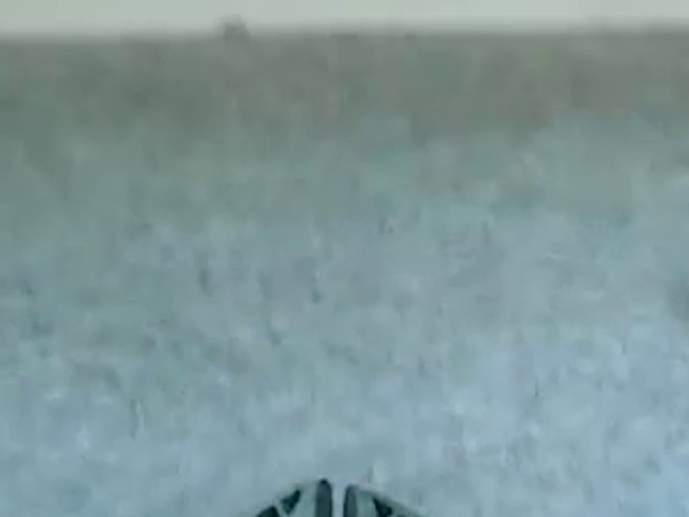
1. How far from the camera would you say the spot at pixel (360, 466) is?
29.0 cm.
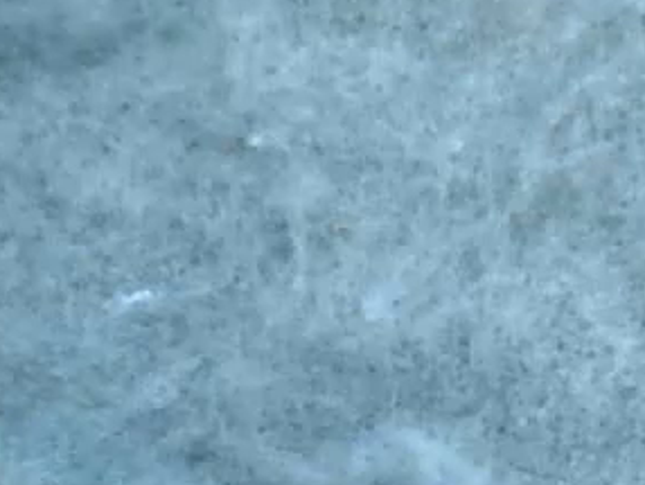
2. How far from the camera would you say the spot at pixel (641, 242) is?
13.4 cm.
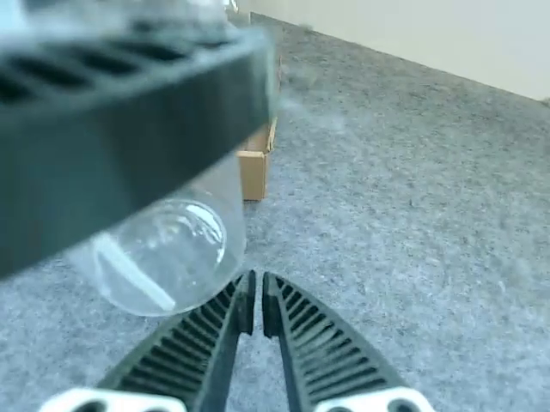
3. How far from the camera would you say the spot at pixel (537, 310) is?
22.1 cm.
